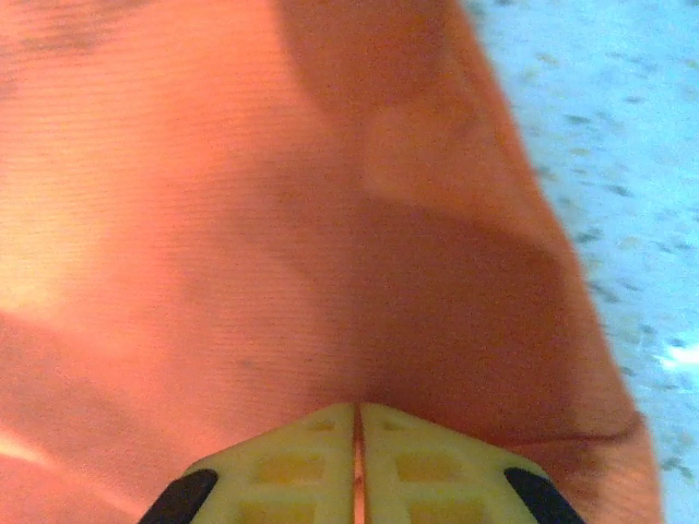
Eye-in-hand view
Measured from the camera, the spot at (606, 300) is 7.5 centimetres away.
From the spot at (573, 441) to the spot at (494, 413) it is 1.5 centimetres.
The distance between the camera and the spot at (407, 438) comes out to 7.3 centimetres.
